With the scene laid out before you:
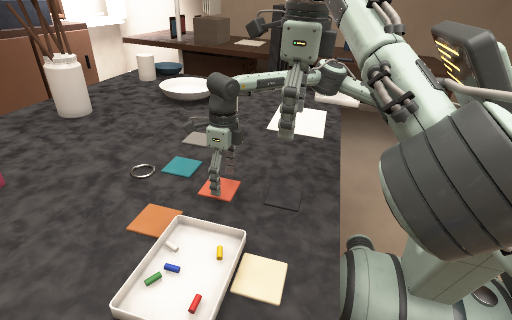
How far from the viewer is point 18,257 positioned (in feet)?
1.719

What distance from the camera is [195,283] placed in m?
0.498

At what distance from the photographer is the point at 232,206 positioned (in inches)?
27.02

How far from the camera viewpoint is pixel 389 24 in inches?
8.70

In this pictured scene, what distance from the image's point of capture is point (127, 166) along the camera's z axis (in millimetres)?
807

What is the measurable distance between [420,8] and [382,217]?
245.3cm

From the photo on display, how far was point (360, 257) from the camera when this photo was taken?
31.82 inches

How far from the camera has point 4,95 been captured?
199.0 centimetres

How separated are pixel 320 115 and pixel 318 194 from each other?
23.03 inches

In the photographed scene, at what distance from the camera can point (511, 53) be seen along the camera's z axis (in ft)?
9.594

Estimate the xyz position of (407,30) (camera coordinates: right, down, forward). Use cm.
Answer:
(166.7, -142.5, 306.1)

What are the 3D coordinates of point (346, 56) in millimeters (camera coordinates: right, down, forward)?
(844, -965, 2595)

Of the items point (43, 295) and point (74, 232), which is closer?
point (43, 295)

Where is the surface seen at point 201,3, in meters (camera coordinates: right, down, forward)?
(-0.681, -1.955, 3.476)

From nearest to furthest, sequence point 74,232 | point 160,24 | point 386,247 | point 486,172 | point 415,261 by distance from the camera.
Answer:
point 486,172 < point 74,232 < point 415,261 < point 386,247 < point 160,24

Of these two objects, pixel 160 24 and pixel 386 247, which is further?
pixel 160 24

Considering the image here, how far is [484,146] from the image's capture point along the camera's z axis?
5.73 inches

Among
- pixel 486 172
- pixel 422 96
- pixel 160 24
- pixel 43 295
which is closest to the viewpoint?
pixel 486 172

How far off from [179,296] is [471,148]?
0.473 metres

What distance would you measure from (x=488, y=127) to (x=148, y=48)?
4.432m

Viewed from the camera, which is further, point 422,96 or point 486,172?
point 422,96

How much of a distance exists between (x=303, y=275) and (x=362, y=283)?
0.990ft

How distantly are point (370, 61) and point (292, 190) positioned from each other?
0.549 meters
